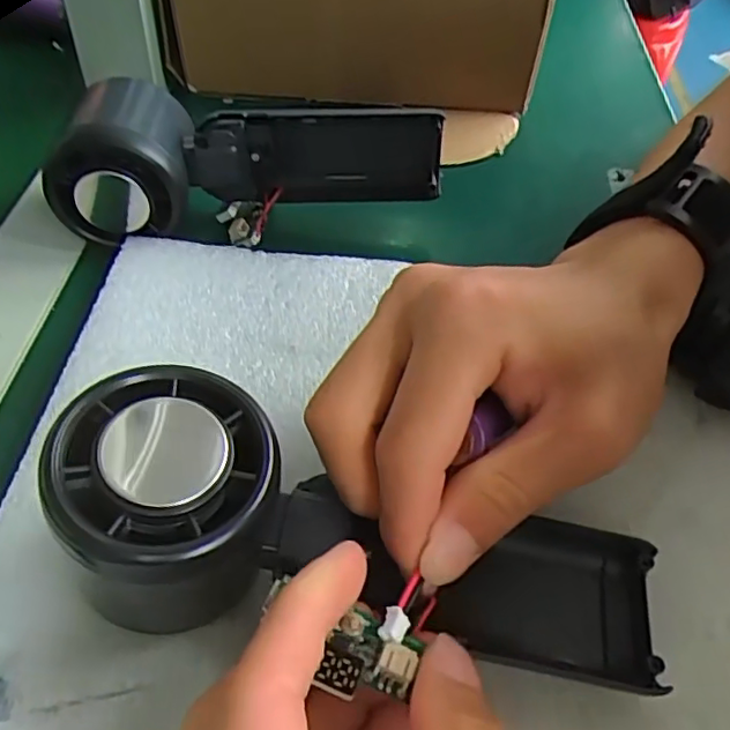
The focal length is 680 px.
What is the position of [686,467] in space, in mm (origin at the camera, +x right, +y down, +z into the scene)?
(112, 36, 236)

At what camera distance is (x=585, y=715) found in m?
0.182

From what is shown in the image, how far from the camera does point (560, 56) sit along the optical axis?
0.386m

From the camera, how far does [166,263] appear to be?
281 millimetres

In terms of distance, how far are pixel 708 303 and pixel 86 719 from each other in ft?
0.766

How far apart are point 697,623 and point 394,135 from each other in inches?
8.41

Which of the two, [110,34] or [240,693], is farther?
[110,34]

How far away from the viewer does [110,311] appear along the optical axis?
26.2cm

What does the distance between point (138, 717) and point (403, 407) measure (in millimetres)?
106

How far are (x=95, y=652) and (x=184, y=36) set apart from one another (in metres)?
0.316

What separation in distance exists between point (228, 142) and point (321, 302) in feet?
0.262

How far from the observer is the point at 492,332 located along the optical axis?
16.6 centimetres

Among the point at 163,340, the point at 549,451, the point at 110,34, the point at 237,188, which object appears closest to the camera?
the point at 549,451

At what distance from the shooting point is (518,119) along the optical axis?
0.388m

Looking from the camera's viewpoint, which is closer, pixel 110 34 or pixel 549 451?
pixel 549 451

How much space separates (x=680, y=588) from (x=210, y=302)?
0.635ft

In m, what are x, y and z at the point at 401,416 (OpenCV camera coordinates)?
(0.009, 0.012, 0.164)

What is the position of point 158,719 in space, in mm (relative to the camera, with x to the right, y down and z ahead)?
(-54, 92, 176)

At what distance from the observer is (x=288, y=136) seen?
0.956 ft

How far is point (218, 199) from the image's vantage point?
31.0 cm

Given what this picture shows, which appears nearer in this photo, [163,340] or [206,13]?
[163,340]

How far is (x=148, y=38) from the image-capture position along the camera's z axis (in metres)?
0.356

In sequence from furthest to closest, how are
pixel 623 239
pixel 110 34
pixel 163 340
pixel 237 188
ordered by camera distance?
pixel 110 34 → pixel 237 188 → pixel 163 340 → pixel 623 239
